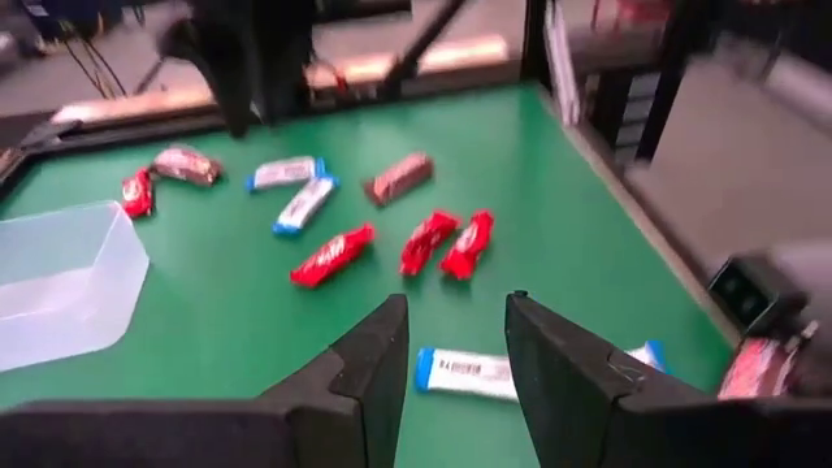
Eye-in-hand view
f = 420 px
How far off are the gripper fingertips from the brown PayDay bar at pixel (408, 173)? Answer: It's 35.8 centimeters.
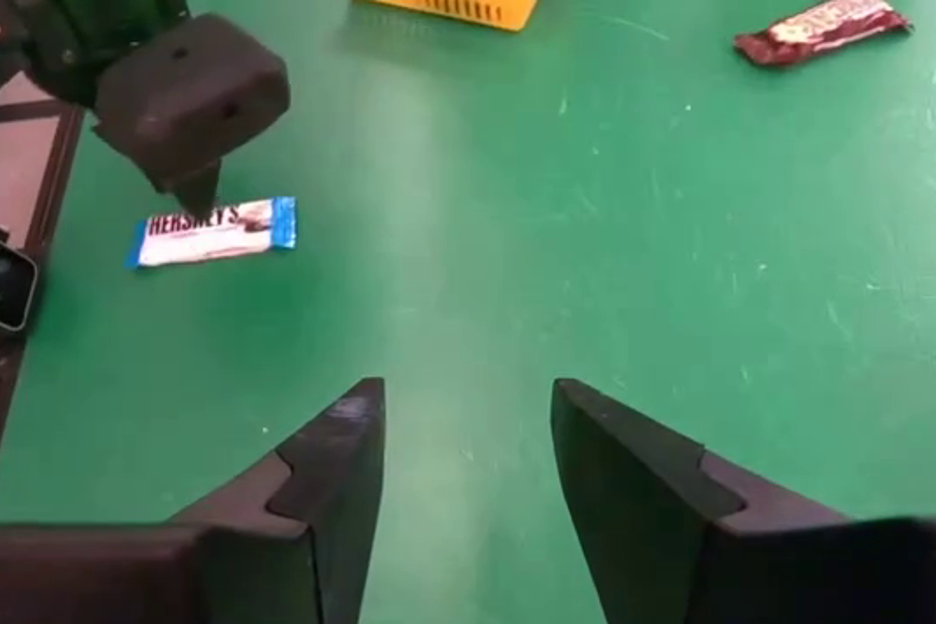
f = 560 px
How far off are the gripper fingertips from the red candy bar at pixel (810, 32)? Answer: It's 34.8 centimeters.
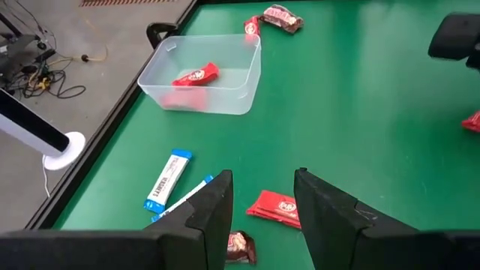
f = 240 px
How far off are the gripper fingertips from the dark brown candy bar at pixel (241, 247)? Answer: It's 17.9 centimeters.
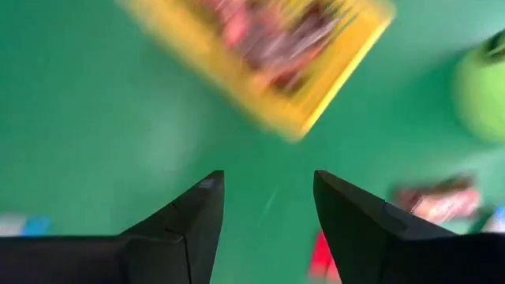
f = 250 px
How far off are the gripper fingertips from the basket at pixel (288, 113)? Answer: It's 7.8 centimeters.
